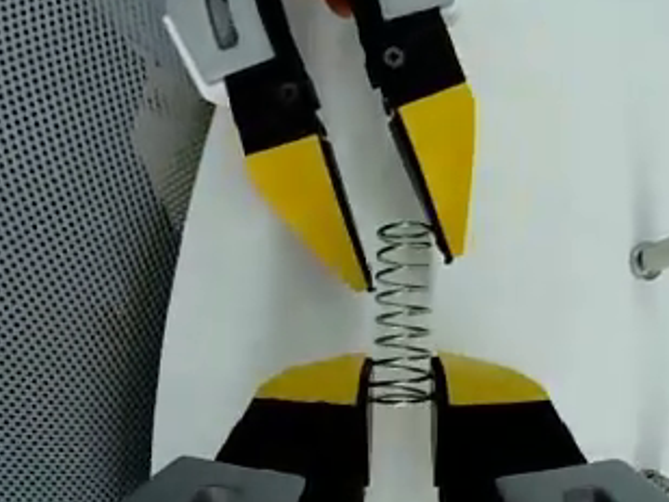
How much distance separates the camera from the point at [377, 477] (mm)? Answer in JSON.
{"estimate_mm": 164}
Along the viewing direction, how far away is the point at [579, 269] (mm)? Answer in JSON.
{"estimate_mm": 168}
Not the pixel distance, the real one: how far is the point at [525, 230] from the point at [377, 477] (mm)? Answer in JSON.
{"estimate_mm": 116}
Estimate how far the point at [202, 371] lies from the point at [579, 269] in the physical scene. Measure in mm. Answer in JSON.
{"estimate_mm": 160}
